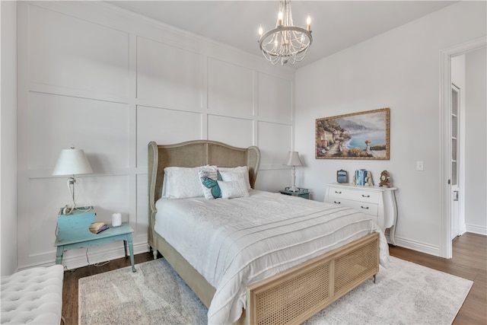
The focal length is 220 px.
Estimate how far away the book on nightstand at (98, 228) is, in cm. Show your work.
Edge pixels: (89, 231), (105, 223)
Real size ≈ 18.9 cm
Size in the image = √((105 - 89)² + (231 - 223)²) = 18 px
Depth = focal length × real size / size in the image = 220 × 18.9 / 18 = 231.0 cm
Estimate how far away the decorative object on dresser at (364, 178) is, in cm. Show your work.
Edge pixels: (353, 181), (373, 181)
Real size ≈ 31.5 cm
Size in the image = 373 - 353 = 20 px
Depth = focal length × real size / size in the image = 220 × 31.5 / 20 = 346.5 cm
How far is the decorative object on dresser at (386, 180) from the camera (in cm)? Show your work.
Edge pixels: (385, 170), (385, 187)
Real size ≈ 24.8 cm
Size in the image = 187 - 170 = 17 px
Depth = focal length × real size / size in the image = 220 × 24.8 / 17 = 320.9 cm
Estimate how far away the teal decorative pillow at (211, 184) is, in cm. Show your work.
Edge pixels: (209, 170), (209, 199)
Real size ≈ 36.3 cm
Size in the image = 199 - 170 = 29 px
Depth = focal length × real size / size in the image = 220 × 36.3 / 29 = 275.4 cm
